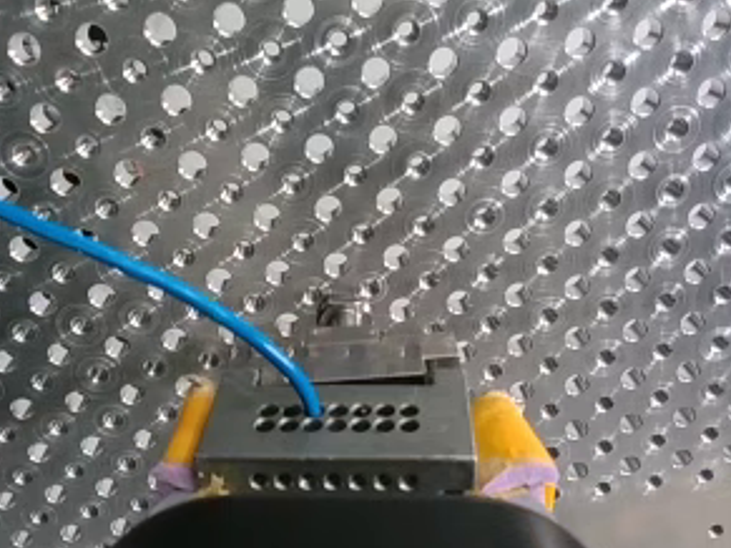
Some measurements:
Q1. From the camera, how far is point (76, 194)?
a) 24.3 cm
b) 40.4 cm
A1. a

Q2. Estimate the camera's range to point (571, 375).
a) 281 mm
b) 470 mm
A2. a

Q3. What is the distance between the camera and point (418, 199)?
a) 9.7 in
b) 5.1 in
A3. a

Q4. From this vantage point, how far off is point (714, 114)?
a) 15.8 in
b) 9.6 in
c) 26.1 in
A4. b

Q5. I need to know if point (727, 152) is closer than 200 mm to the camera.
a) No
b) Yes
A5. a

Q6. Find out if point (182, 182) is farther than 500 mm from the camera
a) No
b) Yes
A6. a

